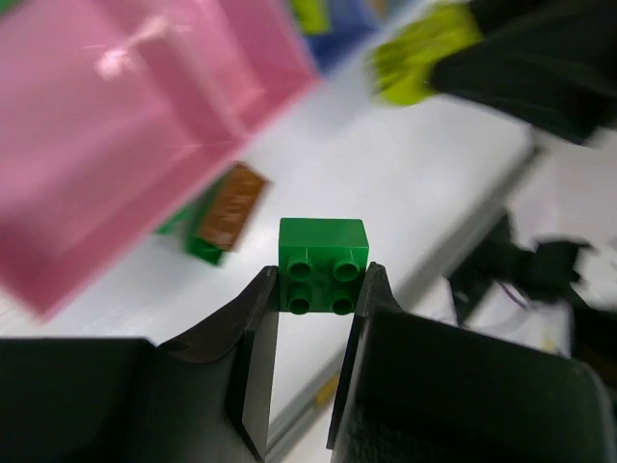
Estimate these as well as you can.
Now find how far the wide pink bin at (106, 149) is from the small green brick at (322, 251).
19.6 cm
